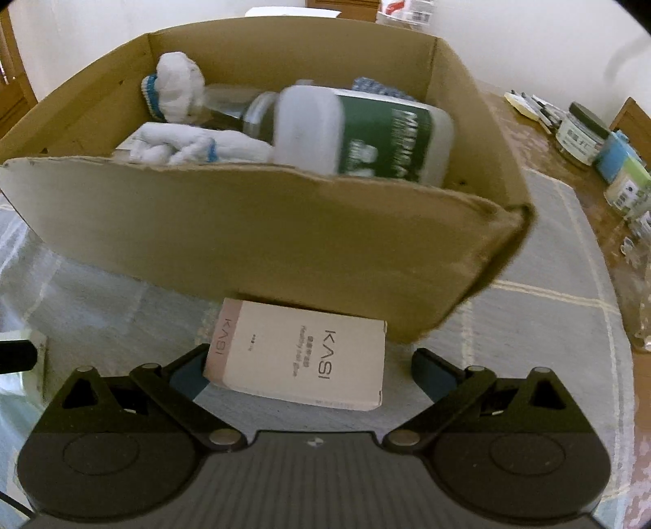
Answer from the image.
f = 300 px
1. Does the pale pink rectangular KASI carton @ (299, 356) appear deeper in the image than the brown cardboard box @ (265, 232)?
Yes.
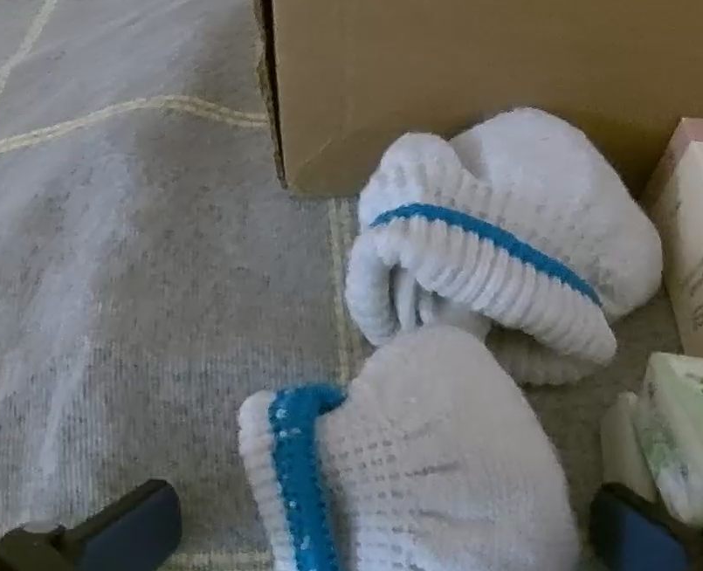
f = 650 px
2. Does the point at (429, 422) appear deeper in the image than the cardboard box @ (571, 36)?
No.
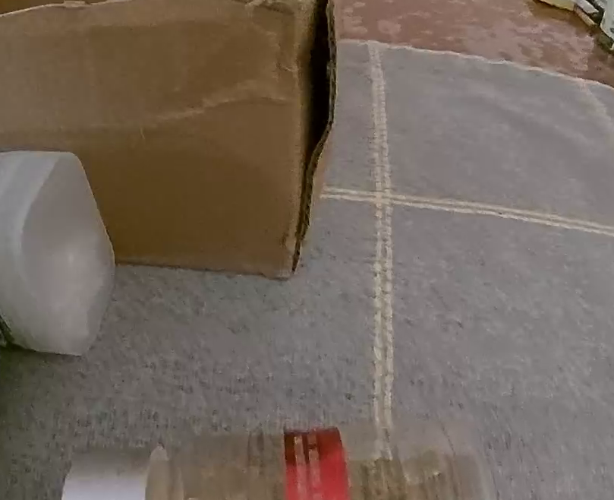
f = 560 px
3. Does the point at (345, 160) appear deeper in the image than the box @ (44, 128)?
Yes.
